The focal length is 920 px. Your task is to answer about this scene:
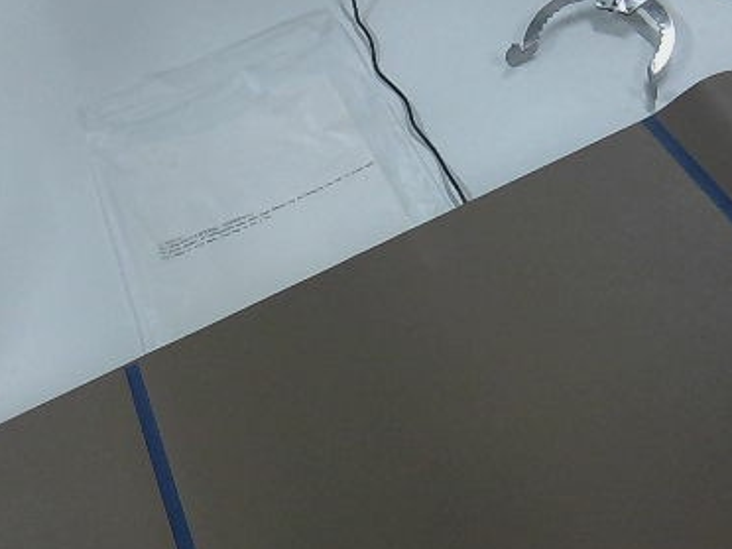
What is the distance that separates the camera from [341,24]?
93.8 centimetres

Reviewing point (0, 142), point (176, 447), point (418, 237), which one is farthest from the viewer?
point (0, 142)

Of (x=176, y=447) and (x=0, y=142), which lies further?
(x=0, y=142)

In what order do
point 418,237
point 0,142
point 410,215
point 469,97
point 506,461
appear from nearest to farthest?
1. point 506,461
2. point 418,237
3. point 410,215
4. point 469,97
5. point 0,142

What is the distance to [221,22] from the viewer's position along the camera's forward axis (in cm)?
97.7

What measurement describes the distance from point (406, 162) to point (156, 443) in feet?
1.159

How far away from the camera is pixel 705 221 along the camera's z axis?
592 mm

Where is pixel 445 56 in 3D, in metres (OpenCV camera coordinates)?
(0.077, -0.210, 0.882)

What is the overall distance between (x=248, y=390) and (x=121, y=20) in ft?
1.904

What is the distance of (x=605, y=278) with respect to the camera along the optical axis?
584 millimetres

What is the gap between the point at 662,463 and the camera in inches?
19.99

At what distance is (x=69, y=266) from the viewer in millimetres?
824

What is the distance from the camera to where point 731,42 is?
0.824 metres

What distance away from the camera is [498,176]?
785 millimetres

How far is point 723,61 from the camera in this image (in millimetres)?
812

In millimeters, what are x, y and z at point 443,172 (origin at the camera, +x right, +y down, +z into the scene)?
(68, -89, 799)

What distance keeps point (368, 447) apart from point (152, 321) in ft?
0.952

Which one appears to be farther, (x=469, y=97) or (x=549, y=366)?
(x=469, y=97)

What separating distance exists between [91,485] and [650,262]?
1.248 feet

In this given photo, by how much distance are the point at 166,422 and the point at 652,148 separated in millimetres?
378

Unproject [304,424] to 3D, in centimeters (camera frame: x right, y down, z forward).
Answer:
(-3.8, 9.3, 56.9)

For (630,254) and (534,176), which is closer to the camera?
(630,254)

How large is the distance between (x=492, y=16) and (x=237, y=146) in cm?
28.1
